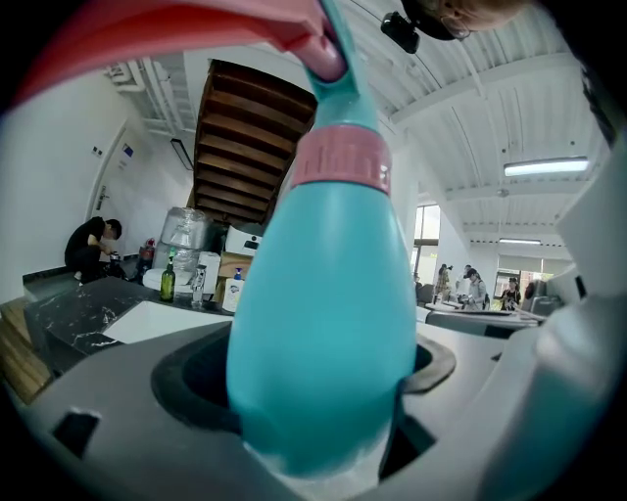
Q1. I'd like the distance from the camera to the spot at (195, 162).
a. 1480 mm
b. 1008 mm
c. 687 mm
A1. a.

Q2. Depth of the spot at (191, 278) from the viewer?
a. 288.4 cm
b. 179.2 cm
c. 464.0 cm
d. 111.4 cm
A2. d.

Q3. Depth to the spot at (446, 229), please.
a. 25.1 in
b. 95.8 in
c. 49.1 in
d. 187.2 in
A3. d.

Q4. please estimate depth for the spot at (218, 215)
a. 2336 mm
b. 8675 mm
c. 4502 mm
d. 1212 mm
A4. a.

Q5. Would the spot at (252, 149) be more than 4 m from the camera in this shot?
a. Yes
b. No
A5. b.

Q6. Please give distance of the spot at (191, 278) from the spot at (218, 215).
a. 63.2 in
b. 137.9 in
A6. a.

